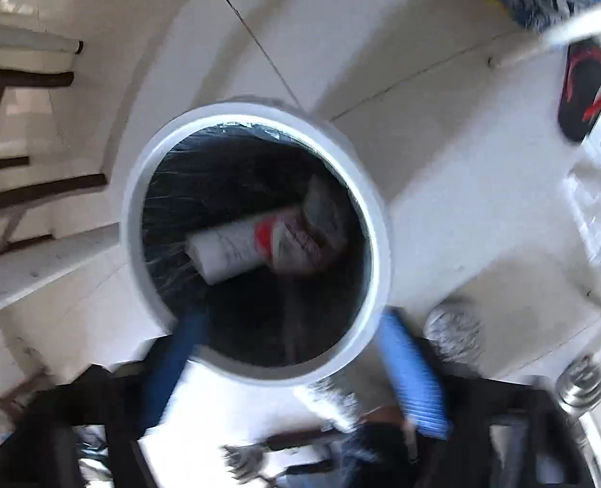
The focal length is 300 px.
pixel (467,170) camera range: 40.0cm
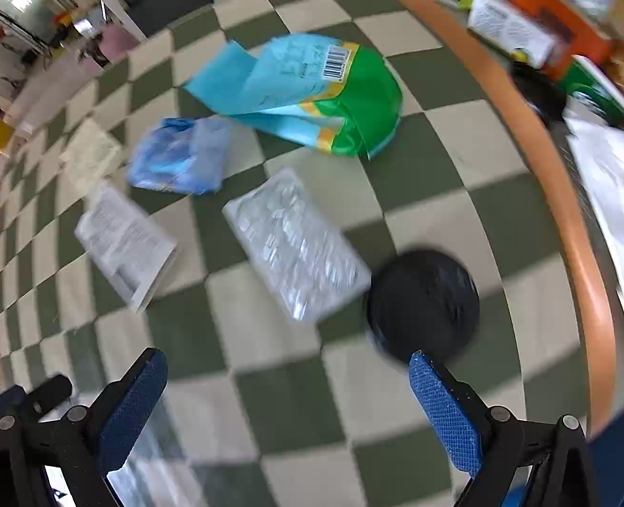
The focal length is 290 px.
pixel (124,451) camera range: 5.2cm
